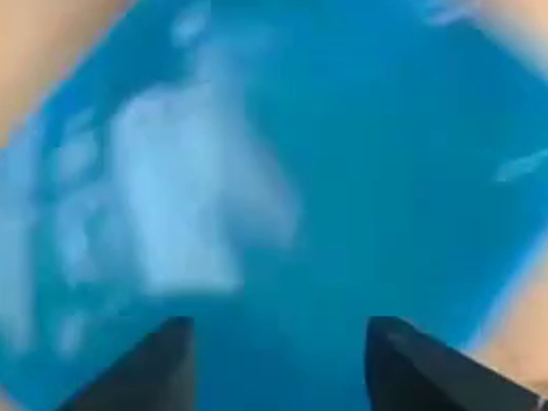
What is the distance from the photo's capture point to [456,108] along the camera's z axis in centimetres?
19.6

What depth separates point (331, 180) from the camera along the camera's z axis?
0.19 meters

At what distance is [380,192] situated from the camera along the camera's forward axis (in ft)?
0.62

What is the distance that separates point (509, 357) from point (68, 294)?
0.12 m

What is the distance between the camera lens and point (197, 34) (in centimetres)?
18.6

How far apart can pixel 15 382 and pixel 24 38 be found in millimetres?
97

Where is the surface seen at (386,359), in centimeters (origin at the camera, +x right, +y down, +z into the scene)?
(1.5, 2.1, 9.3)

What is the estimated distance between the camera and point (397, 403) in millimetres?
90

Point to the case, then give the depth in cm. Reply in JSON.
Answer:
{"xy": [253, 203], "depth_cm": 18.2}

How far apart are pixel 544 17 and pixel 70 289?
16.1 cm

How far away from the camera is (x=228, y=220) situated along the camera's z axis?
181mm

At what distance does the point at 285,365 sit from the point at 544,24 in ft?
0.42

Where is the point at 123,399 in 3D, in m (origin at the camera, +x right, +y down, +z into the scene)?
(-0.017, 0.022, 0.074)

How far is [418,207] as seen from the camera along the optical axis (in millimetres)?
191

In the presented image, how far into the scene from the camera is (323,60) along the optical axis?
0.19 metres
